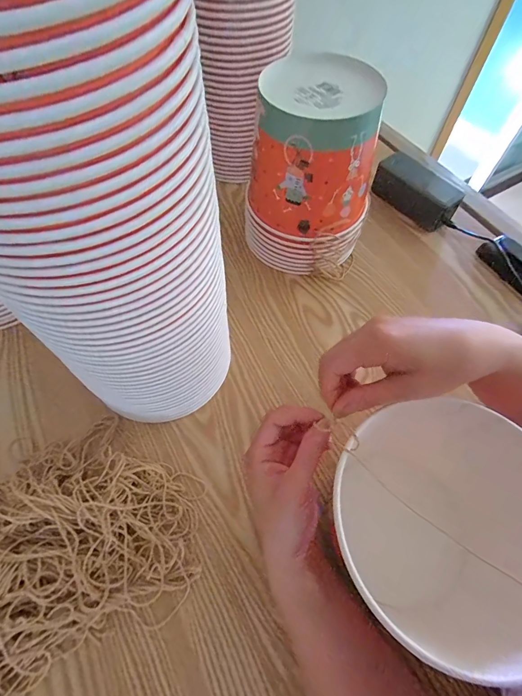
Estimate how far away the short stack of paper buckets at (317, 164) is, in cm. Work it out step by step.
Edges: (326, 53), (303, 274)
Physical span: about 27.6 cm
Span in pixels = sqrt((326 - 303)^2 + (274 - 53)^2) = 222 px
Focal length: about 350 px
Distance = focal length * physical span / span in pixels = 350 * 27.6 / 222 = 43.5 cm
